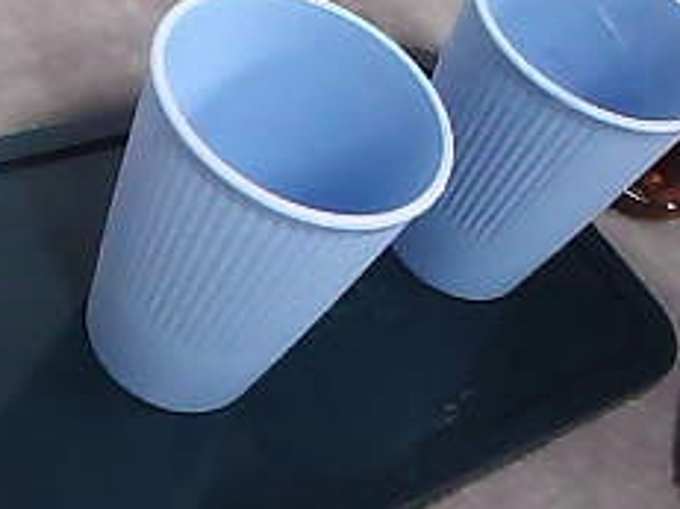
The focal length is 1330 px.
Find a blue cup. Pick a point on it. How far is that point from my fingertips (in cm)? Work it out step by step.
Where the fingertips would meet: pixel (254, 435), depth: about 12.3 cm
Blue cup: pixel (289, 139), depth: about 39.2 cm
Ahead = object depth - fingertip depth = 39.2 - 12.3 = 26.9 cm
Right of the fingertips: about 1.3 cm
Down from the fingertips: about -2.2 cm
Total distance = sqrt(ahead^2 + right^2 + down^2) = sqrt(26.9^2 + 1.3^2 + (-2.2)^2) = 27.0 cm
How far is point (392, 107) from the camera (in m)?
0.368
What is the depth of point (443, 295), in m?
0.463
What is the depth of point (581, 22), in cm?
45.2
